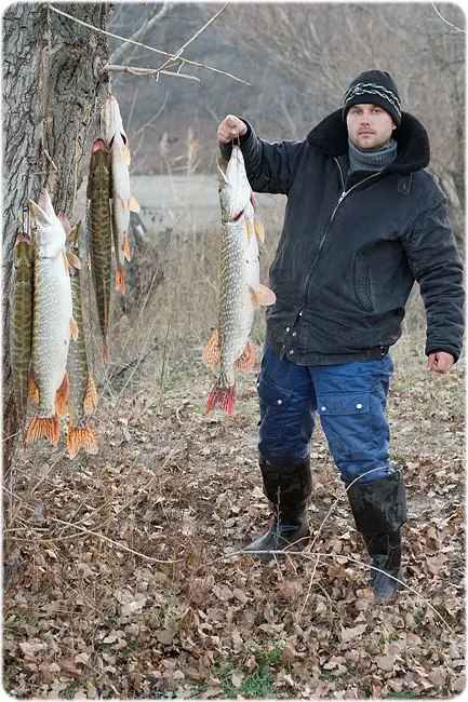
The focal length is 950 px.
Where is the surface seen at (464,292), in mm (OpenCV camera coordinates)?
(1117, -286, 4625)

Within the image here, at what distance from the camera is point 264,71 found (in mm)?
22719

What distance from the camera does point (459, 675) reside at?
436 centimetres

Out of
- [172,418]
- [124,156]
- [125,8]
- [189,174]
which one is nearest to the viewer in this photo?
[124,156]

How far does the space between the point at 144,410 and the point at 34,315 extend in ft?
11.9

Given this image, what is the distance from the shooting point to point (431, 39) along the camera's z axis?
15.6 m

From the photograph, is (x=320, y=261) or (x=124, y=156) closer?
(x=124, y=156)

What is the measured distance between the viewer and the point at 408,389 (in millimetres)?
8266

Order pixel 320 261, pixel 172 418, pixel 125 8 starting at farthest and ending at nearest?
1. pixel 125 8
2. pixel 172 418
3. pixel 320 261

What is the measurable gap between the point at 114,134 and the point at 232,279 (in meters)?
0.80

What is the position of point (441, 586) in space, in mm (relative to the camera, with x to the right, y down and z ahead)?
(1100, 1252, 5051)

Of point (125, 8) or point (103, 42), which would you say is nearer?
point (103, 42)

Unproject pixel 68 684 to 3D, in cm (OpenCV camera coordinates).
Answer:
(-72, 144, 412)

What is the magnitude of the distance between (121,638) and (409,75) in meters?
13.7

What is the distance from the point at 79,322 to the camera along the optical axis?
401 cm

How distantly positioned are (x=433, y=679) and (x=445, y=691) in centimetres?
7

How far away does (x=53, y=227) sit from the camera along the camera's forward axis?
12.0ft

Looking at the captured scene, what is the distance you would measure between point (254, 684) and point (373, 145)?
101 inches

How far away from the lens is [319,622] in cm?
466

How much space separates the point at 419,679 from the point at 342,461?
3.50 ft

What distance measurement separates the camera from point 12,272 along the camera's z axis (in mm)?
4461

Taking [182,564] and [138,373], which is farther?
[138,373]

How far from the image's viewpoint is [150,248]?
10.4m
